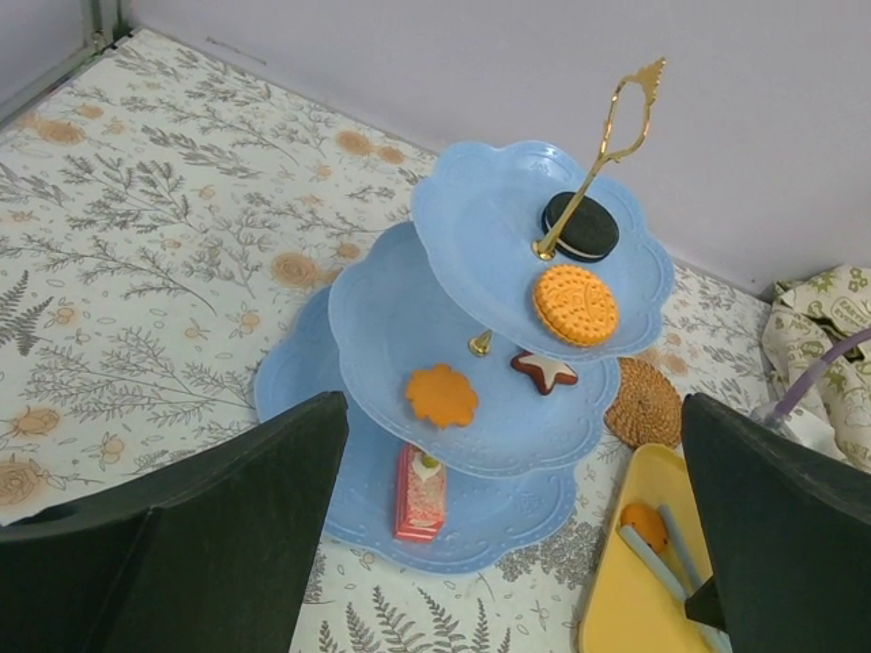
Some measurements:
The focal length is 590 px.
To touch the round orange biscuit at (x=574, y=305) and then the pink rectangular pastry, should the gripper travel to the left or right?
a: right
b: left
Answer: b
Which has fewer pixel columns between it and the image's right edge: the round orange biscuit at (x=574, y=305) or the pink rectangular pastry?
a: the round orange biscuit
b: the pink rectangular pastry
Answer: a
